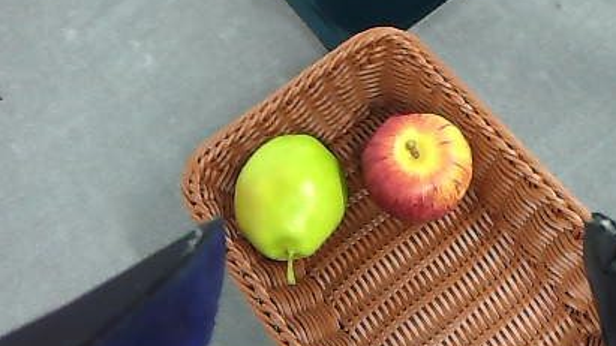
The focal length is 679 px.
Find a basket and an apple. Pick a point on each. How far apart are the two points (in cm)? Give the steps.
Basket: pixel (516, 237), depth ≈ 47.5 cm
Apple: pixel (419, 165), depth ≈ 43.7 cm
Difference across the image ≈ 8.7 cm
Depth difference = 47.5 - 43.7 = 3.8 cm
Straight-line distance = √(difference across the image² + depth difference²) = √(8.7² + 3.8²) = 9.5 cm
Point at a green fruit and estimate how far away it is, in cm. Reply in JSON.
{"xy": [288, 195], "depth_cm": 43.4}
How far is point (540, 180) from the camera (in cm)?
44.0
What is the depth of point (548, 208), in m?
0.440
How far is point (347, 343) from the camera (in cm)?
45.2
